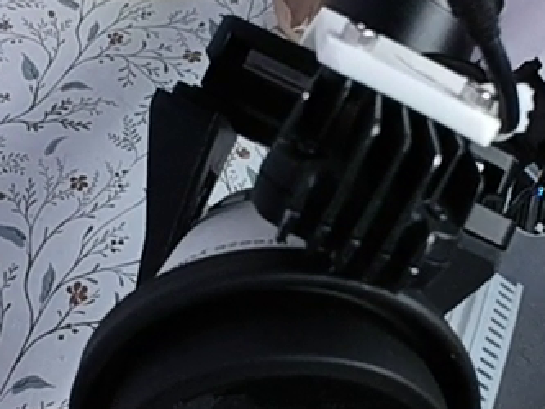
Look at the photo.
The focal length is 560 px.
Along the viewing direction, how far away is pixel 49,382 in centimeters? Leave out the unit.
32.6
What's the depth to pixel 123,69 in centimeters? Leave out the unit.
47.6
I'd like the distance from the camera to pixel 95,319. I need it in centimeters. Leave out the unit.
35.8
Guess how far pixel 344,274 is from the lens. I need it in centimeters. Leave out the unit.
9.2
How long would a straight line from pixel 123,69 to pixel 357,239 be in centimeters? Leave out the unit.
43.5
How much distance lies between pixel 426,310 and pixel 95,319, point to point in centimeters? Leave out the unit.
30.3
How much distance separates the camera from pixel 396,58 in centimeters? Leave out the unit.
9.8
